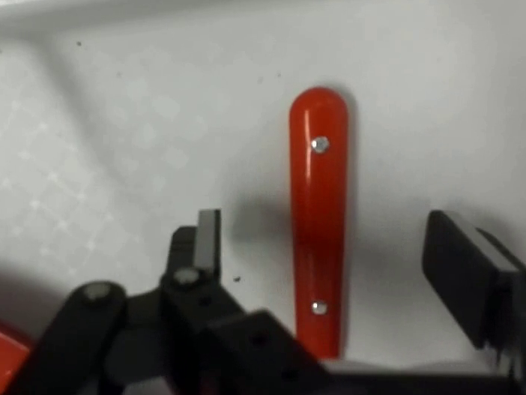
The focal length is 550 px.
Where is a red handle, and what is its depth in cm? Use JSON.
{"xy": [318, 208], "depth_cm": 17.2}
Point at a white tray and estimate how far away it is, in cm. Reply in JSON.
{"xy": [491, 97], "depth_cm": 17.1}
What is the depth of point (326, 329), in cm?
18.2
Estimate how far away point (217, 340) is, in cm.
9.5
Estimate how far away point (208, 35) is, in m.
0.172
